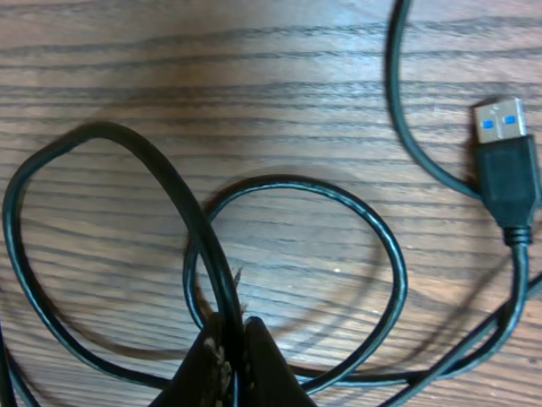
Prompt: What lateral offset separates the USB plug at pixel (507, 167) from the gripper's fingertips? Answer in a sentence.
Response: That's 90 mm right.

Prompt: How far must the jaws travel forward to reach the level of the USB plug at pixel (507, 167)? Tell me briefly.
Response: 44 mm more.

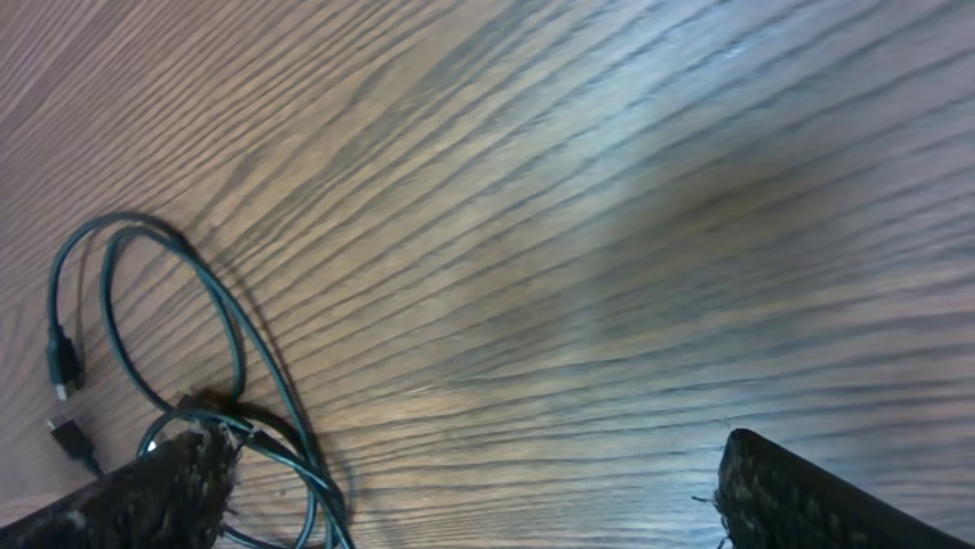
Prompt: What lateral offset separates the black plug at pixel (76, 444) from the gripper's fingertips? Answer in a sentence.
Response: That's 256 mm left.

Prompt: How far must the jaws travel forward to reach the level of the black plug at pixel (76, 444)? Tell me briefly.
Response: 161 mm more.

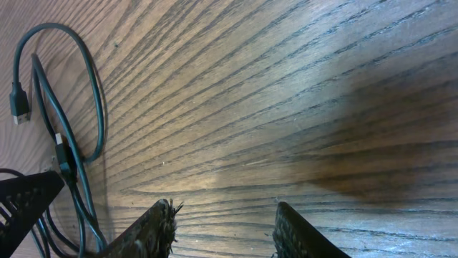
Prompt: What lateral offset separates the plug at pixel (18, 95) from the gripper's fingertips? Answer in a sentence.
Response: That's 204 mm left.

Prompt: How far must the jaws travel forward to reach the level of the plug at pixel (18, 95)? Tell me briefly.
Response: 143 mm more.

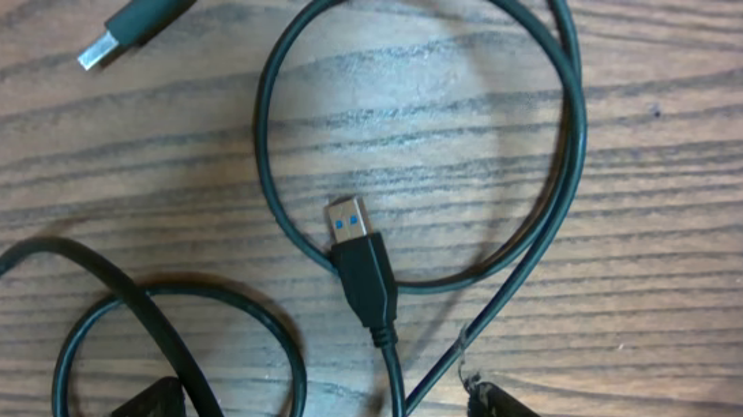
Prompt: What lateral offset separates the USB plug at pixel (359, 252) from the gripper's fingertips? Answer in a sentence.
Response: That's 10 mm right.

Prompt: How far must the jaws travel forward to reach the level of the USB plug at pixel (359, 252)? Tell me briefly.
Response: 55 mm more.

